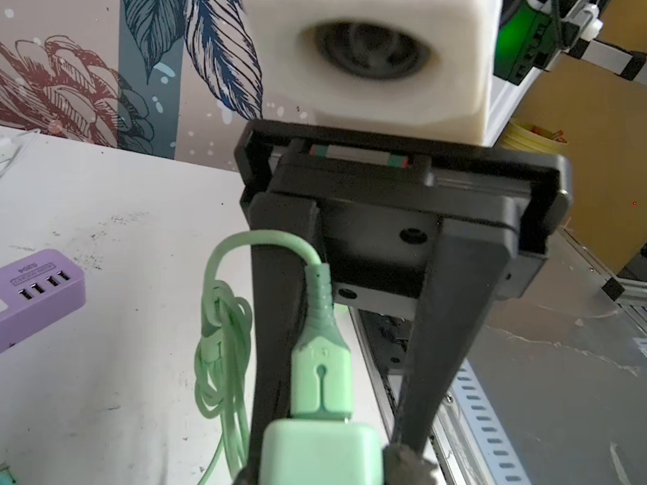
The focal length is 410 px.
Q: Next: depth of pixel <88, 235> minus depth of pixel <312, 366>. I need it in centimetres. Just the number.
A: 34.2
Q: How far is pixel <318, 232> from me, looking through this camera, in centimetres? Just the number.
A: 12.1
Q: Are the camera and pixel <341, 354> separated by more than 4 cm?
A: Yes.
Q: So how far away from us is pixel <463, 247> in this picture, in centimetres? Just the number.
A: 10.4
